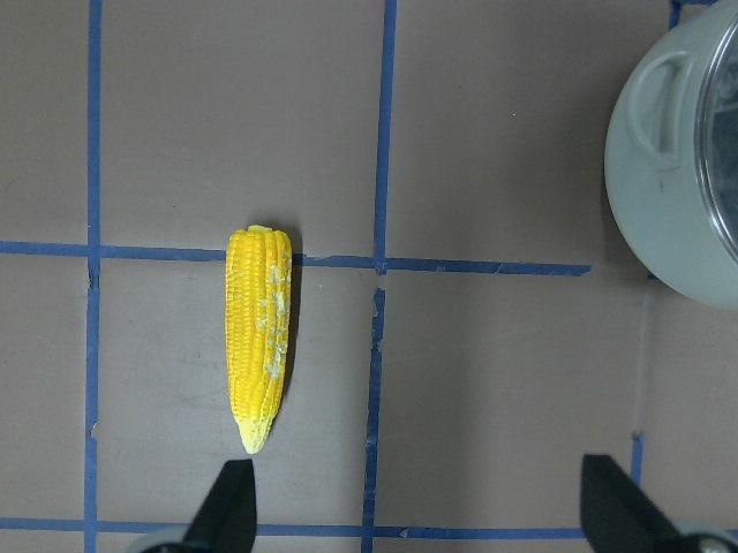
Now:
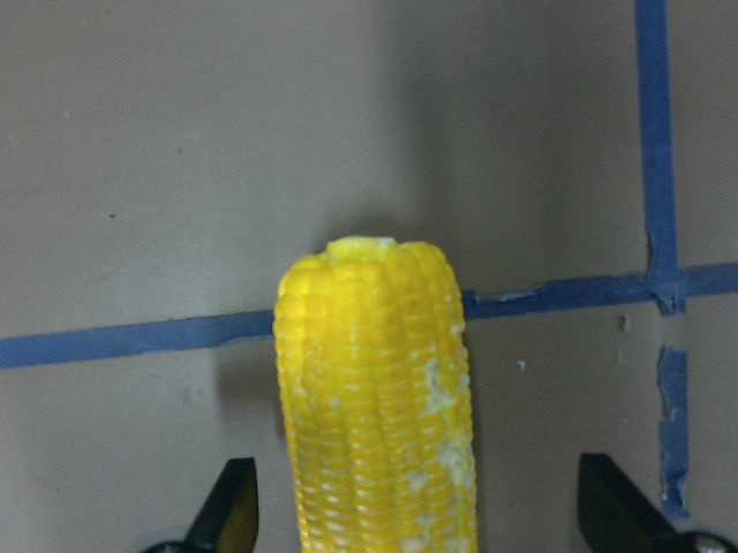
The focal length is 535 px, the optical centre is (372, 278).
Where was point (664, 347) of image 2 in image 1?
[376, 287]
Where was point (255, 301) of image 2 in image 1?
[222, 246]
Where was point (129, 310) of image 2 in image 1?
[174, 242]
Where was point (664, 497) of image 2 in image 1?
[371, 347]
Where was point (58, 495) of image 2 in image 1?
[133, 311]
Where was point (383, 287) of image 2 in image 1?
[261, 240]
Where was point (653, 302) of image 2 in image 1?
[373, 269]
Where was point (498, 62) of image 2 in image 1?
[324, 172]
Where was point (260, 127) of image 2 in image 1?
[233, 182]
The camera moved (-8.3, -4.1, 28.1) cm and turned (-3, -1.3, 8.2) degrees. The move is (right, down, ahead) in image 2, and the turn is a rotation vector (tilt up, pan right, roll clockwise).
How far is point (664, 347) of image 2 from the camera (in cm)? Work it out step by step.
Match in image 1: (376, 287)
Lens distortion: small
Without the rotation = (376, 287) rotated by (3, 1.3, -8.2) degrees = (387, 258)
Disparity in x = 387 − 664 = -277 px
Pixels from centre = 387 − 372 = 15 px
Depth = (focal length × move right − pixels from centre × move ahead) ÷ disparity = (535 × (-8.3) − 15 × 28.1) ÷ (-277) = (-4440.5 − 421.5) ÷ (-277) = -4862 ÷ (-277) = 17.6 cm
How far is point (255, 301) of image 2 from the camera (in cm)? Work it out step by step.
Match in image 1: (222, 246)
Lens distortion: small
Without the rotation = (222, 246) rotated by (3, 1.3, -8.2) degrees = (229, 239)
Disparity in y = 239 − 301 = -62 px
Pixels from centre = 239 − 278 = -39 px
Depth = (focal length × move down − pixels from centre × move ahead) ÷ disparity = (535 × (-4.1) − (-39) × 28.1) ÷ (-62) = (-2193.5 − (-1095.9)) ÷ (-62) = -1097.6 ÷ (-62) = 17.7 cm
